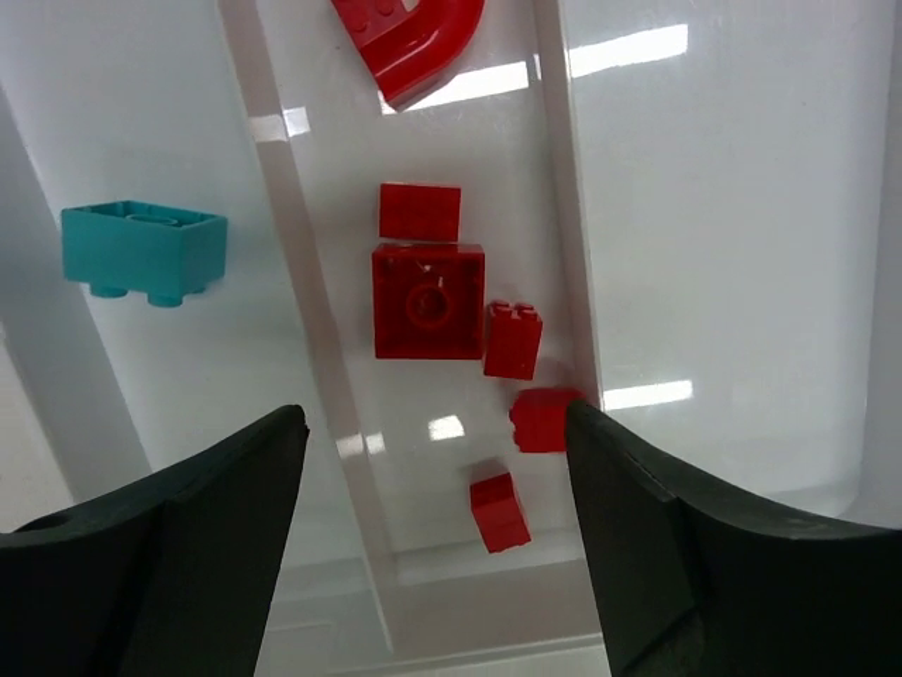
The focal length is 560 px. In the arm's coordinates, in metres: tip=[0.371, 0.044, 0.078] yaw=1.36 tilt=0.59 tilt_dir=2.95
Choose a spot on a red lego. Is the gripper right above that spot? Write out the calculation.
Red lego: pixel (427, 285)
Going straight down, the gripper lands at: (439, 364)
Error right in the image ≈ -0.002 m
Error up in the image ≈ 0.031 m
Image right, in the arm's axes = (cos(yaw), sin(yaw)) = (cos(1.36), sin(1.36)) = (0.209, 0.978)
Image up, in the arm's axes = (-sin(yaw), cos(yaw)) = (-0.978, 0.209)
Move = error right * image right + error up * image up = -0.002 * (0.209, 0.978) + 0.031 * (-0.978, 0.209) = (-0.031, 0.005) m
New position = tip + move = (0.371, 0.044) + (-0.031, 0.005) = (0.340, 0.049) m
Length of the move = sqrt((-0.031)^2 + 0.005^2) = 0.031 m
Lined up (within 0.02 m)? 0.031 >= 0.02, so no
